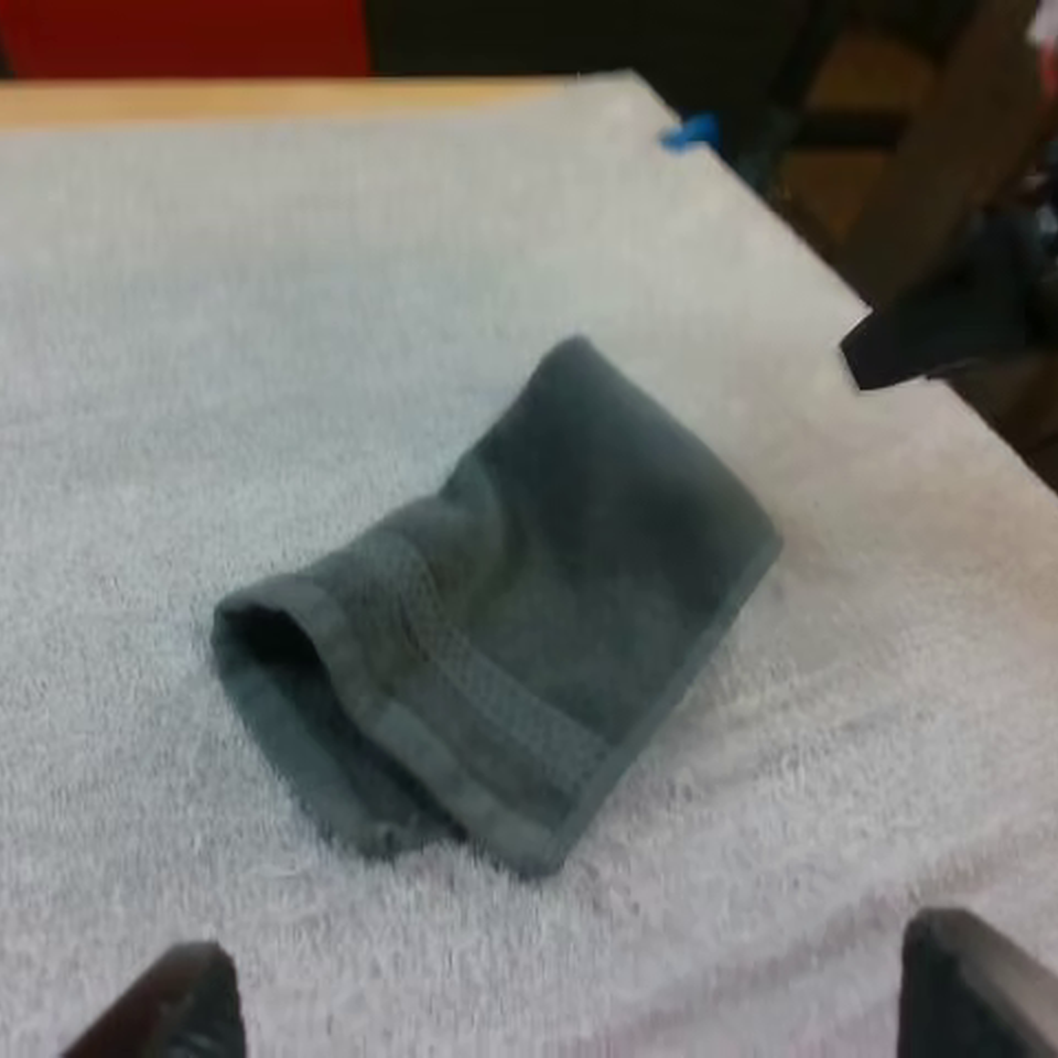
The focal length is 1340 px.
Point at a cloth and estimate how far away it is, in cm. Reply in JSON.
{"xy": [102, 375], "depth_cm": 38.9}
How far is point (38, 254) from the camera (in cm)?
41.3
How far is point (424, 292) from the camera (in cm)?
46.1
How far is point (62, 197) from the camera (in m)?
0.43
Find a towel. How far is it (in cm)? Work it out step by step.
Pixel: (468, 671)
Endpoints: (415, 502), (620, 772)
Span in the image = sqrt((620 - 415)^2 + (772 - 502)^2) = 339 px
True span: about 9.3 cm
Distance from the camera = focal length * true span / span in the image = 1340 * 9.3 / 339 = 36.8 cm
